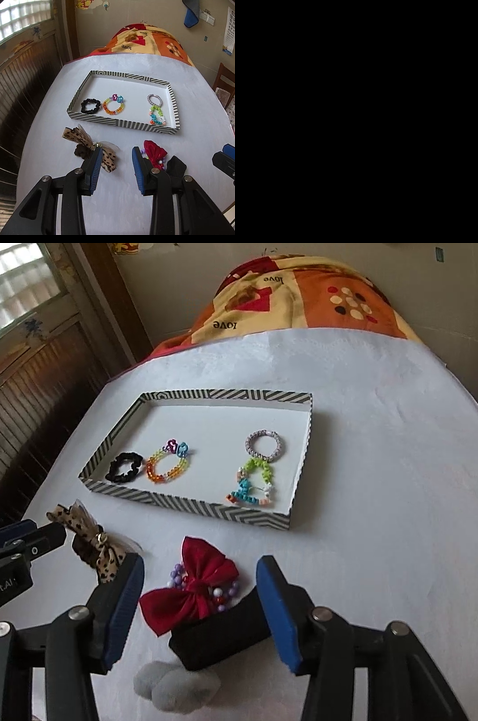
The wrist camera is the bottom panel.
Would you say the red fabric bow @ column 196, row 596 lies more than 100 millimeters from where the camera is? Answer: yep
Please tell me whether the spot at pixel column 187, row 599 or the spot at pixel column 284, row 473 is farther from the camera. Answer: the spot at pixel column 284, row 473
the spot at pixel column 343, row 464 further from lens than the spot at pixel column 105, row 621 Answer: yep
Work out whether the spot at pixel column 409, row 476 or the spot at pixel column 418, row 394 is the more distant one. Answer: the spot at pixel column 418, row 394
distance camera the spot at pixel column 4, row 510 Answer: approximately 438 millimeters
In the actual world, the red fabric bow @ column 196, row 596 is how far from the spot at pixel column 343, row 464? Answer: approximately 253 millimeters
